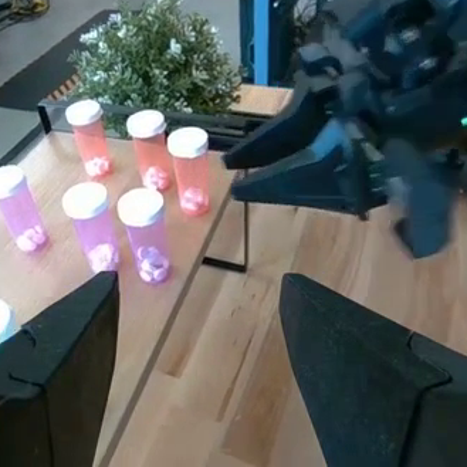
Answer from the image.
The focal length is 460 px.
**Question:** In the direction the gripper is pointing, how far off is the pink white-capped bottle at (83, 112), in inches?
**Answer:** 10.4 in in the pointing direction.

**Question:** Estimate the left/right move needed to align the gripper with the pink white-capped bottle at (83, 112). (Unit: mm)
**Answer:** Around 75 mm left.

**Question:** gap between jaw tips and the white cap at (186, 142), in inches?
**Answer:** That's about 8.1 in.

